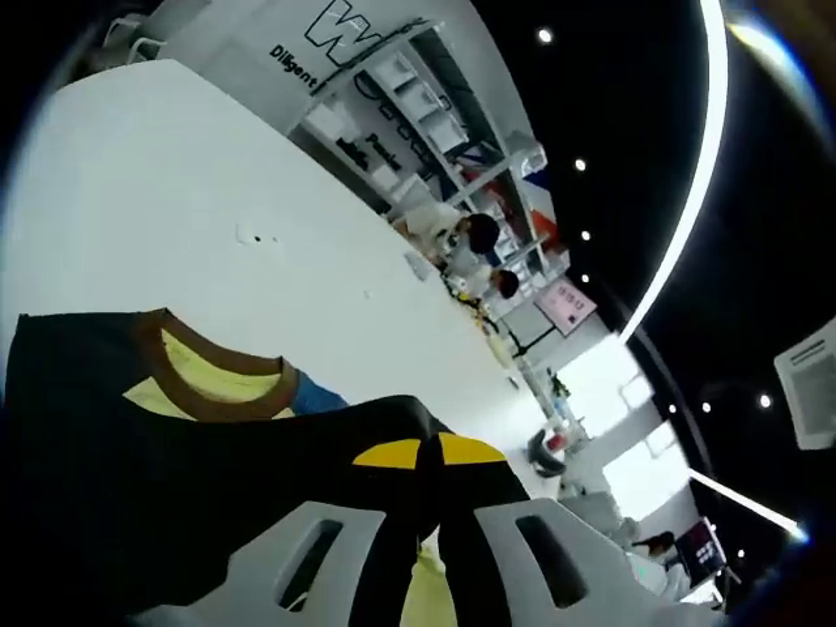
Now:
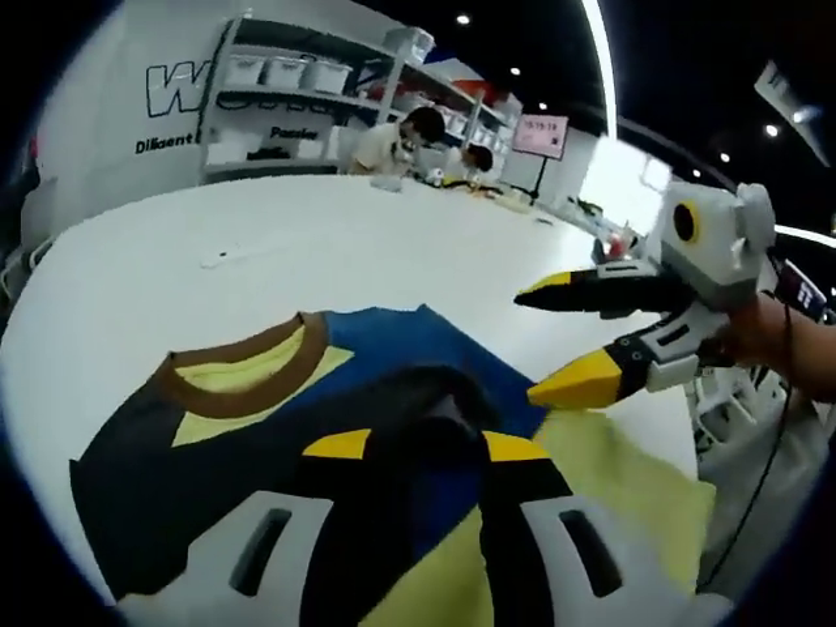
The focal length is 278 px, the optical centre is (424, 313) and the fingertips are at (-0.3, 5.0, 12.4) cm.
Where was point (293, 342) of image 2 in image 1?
[265, 383]
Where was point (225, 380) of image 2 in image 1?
[196, 376]
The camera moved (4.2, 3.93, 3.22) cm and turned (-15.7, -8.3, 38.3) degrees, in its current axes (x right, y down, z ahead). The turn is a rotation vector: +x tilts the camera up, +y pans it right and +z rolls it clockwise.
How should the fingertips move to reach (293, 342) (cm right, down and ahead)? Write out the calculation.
Match in image 1: (265, 383)
Lens distortion: large, but it mostly cancels out here
Corrected for the turn = (265, 383) rotated by (15.7, 8.3, -38.3) degrees = (365, 370)
Parallax in x = 365 - 293 = 72 px
Pixels from centre = 365 - 424 = -59 px
Depth = (focal length * move right - pixels from centre * move ahead) / parallax = (278 * 4.2 - (-59) * 3.22) / 72 = (1167.6 - (-189.98)) / 72 = 1357.58 / 72 = 18.9 cm
Right of the camera ≈ -9.7 cm
Down from the camera ≈ 2.1 cm
Offset = (right, down, depth) - fingertips = (-9.7, 2.1, 18.9) - (-0.3, 5.0, 12.4) = (-9.4, -2.9, 6.5) cm
Is that point where the fingertips would close? no
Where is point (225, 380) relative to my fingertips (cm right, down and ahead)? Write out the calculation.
Match in image 1: (196, 376)
Lens distortion: too large to triangulate
Depth ≈ 14.3 cm
Right of the camera ≈ -12.9 cm
Down from the camera ≈ 4.4 cm
Offset = (right, down, depth) - fingertips = (-12.9, 4.4, 14.3) - (-0.3, 5.0, 12.4) = (-12.6, -0.6, 1.9) cm
Is that point where the fingertips would close? no
